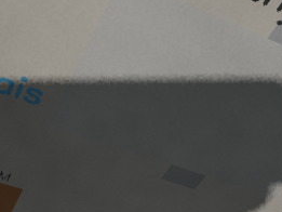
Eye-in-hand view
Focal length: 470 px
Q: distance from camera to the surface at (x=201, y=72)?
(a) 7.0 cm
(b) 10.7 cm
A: (b)
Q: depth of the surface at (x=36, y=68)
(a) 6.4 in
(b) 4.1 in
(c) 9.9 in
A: (b)
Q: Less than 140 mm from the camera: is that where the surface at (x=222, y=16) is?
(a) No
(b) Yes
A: (b)
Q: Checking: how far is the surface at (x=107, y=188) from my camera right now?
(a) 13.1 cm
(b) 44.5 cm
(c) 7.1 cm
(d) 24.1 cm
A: (a)
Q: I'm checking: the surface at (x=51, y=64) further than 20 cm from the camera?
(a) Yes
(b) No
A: (b)
